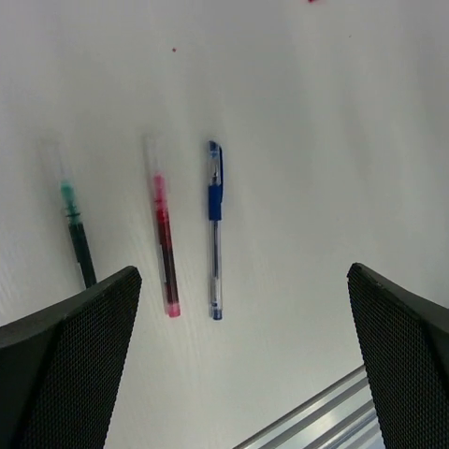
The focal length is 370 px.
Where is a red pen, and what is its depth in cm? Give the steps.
Pixel: (162, 215)
Edges: (152, 139), (173, 317)
Span in the image = √((173 - 152)² + (317 - 139)²) = 179 px
Physical span ≈ 14.1 cm
Distance = focal length · physical span / span in the image = 370 · 14.1 / 179 = 29.1 cm
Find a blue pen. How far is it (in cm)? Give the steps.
Pixel: (216, 167)
Edges: (215, 142), (215, 319)
Span in the image = 319 - 142 = 177 px
Physical span ≈ 14.9 cm
Distance = focal length · physical span / span in the image = 370 · 14.9 / 177 = 31.1 cm
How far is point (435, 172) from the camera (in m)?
0.464
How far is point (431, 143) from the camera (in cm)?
45.8
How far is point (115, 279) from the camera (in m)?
0.125
